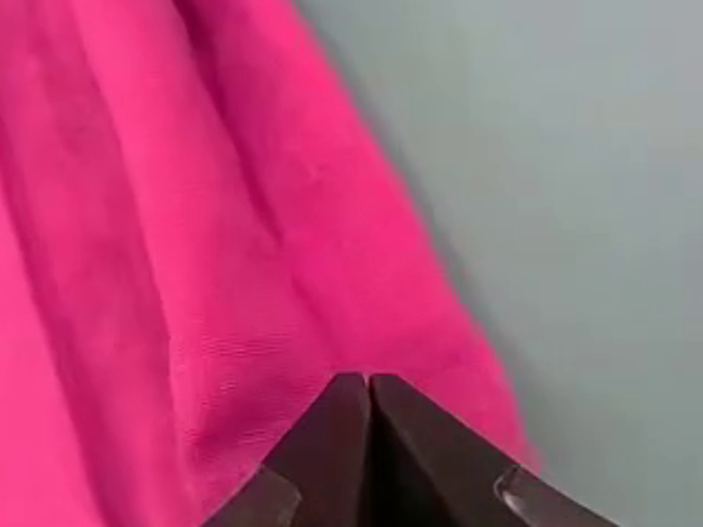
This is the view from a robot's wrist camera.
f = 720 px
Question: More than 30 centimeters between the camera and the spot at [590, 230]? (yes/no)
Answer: no

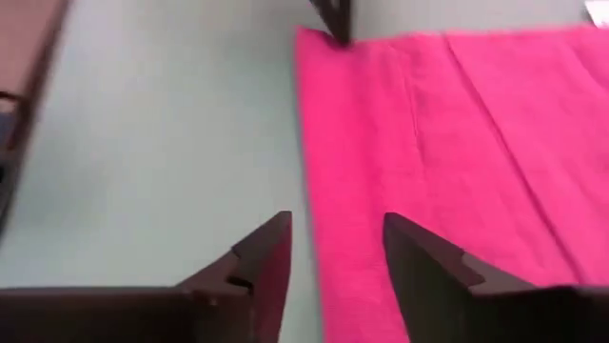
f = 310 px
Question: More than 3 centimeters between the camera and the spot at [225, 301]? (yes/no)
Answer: yes

